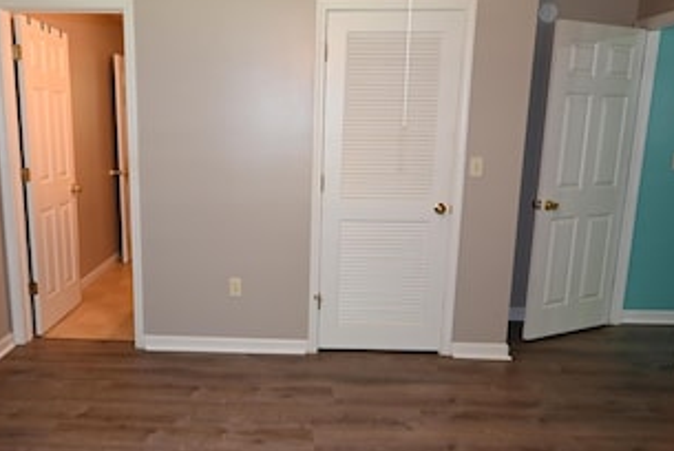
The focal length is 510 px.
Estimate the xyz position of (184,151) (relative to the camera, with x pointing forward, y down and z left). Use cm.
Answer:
(291, -43, 92)

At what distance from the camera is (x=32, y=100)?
2.88 metres

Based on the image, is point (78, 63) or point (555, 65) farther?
point (78, 63)

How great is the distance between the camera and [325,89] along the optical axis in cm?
296

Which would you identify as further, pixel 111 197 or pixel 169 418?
pixel 111 197

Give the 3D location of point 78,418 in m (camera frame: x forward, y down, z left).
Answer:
(2.28, 0.93, 1.26)

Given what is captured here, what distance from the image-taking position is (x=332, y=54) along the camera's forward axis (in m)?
2.93

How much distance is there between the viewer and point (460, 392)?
9.37ft

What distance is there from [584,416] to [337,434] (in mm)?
1245

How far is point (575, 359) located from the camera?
11.2ft

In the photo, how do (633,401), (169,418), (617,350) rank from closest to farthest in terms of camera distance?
(169,418)
(633,401)
(617,350)

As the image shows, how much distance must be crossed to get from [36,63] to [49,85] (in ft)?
0.64

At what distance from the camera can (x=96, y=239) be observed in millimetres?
4448

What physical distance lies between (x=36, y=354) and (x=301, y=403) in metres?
1.67

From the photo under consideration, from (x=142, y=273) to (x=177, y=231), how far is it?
0.35 meters

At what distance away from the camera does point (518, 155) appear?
3123 millimetres

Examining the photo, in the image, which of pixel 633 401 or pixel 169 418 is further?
pixel 633 401

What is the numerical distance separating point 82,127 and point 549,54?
353cm

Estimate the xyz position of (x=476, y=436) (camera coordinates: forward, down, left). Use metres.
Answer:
(2.46, 0.97, -0.60)

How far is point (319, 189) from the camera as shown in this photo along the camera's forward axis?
3049 millimetres

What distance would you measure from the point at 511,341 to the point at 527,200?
1000 mm

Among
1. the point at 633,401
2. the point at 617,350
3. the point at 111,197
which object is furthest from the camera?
the point at 111,197

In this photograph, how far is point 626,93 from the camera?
3.68m
